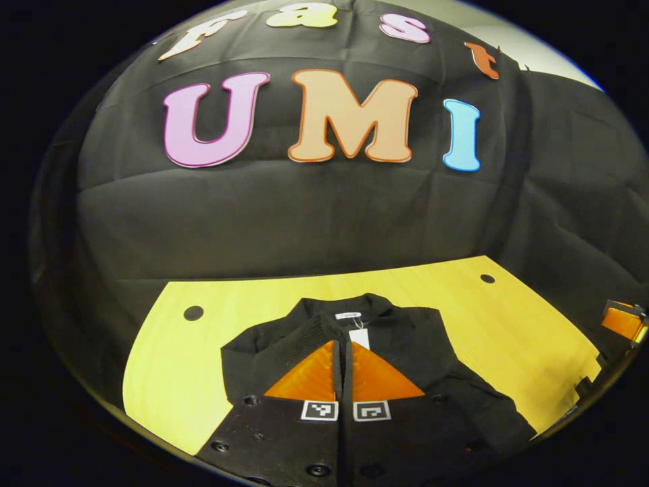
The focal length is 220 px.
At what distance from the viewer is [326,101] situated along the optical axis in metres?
0.408

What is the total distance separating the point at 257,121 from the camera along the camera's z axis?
1.367 feet

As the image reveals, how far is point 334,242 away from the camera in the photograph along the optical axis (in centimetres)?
58.4

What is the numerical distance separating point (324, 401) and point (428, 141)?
64.1cm

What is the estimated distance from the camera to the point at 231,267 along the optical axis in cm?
56.2

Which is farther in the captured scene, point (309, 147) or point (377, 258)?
point (377, 258)

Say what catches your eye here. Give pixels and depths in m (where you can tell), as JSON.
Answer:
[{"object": "yellow table", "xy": [521, 325]}, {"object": "black garment", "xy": [413, 338], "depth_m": 0.333}]

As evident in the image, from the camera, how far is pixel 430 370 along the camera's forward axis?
10.07 inches

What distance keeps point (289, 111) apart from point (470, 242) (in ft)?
2.446

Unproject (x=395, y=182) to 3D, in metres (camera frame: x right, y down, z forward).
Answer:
(0.187, -0.187, 0.527)

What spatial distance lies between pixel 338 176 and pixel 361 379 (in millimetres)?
495

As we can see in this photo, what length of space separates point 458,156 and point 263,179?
1.819ft

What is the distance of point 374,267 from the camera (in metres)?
0.640

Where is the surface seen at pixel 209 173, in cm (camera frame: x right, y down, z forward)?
(-29.3, -19.7, 45.6)

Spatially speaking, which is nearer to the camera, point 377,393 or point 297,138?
point 377,393

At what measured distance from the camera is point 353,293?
497 mm

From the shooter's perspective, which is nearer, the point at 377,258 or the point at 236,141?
the point at 236,141

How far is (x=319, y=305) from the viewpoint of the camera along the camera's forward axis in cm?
44.2
